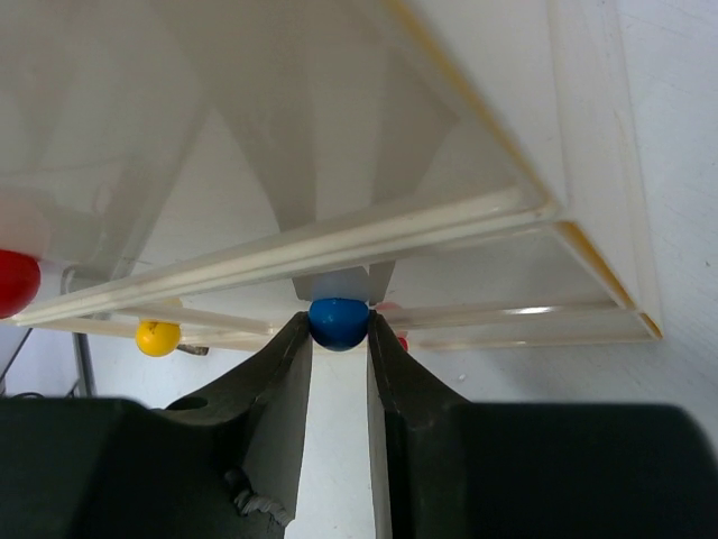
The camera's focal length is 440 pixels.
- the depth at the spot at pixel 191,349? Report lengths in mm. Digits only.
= 371
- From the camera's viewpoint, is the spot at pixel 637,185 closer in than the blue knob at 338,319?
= No
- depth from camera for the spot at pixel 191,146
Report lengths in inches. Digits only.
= 2.6
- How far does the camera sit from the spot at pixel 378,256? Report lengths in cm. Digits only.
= 8.1
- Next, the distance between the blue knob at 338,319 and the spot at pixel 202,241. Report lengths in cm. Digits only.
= 4.7
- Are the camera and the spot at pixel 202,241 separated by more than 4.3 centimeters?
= Yes
